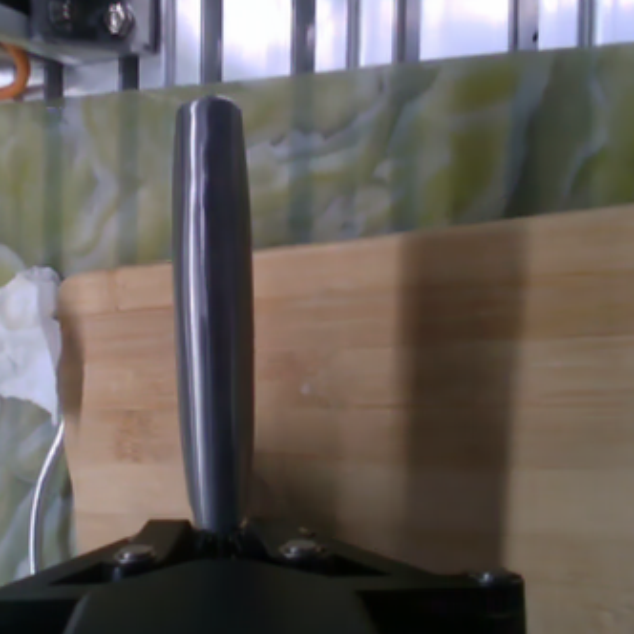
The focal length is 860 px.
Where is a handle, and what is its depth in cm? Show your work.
Location: (212, 233)
Endpoints: (208, 98), (218, 533)
Span in pixels = √((218 - 208)² + (533 - 98)²) = 435 px
Physical span ≈ 7.8 cm
Distance = focal length × physical span / span in pixels = 860 × 7.8 / 435 = 15.4 cm
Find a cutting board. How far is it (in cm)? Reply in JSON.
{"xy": [547, 379], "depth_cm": 26.6}
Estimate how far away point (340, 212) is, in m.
0.316
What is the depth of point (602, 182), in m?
0.275
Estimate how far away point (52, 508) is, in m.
0.379
